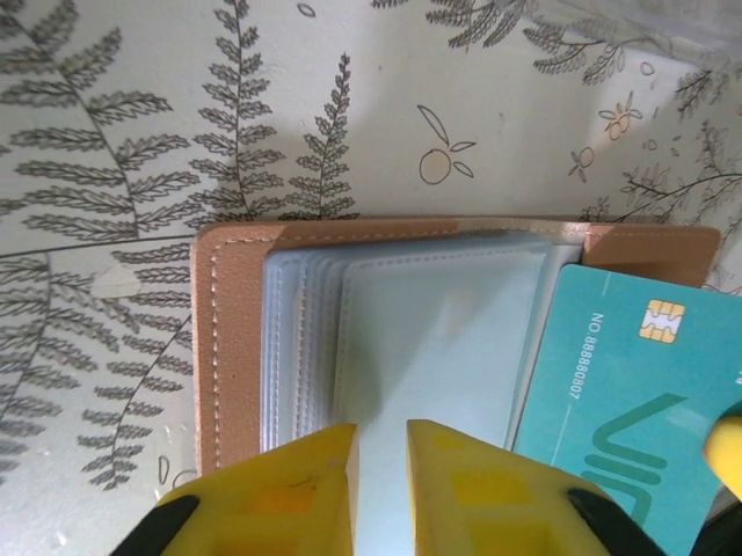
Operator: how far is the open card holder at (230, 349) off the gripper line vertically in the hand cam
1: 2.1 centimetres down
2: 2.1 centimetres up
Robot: 2
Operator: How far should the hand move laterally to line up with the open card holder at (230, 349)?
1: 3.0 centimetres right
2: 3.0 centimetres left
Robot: 2
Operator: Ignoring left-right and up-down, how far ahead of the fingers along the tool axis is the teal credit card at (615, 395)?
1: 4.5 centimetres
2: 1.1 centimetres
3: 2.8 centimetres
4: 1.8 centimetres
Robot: 3
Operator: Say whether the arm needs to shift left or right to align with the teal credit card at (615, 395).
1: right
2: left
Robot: 1
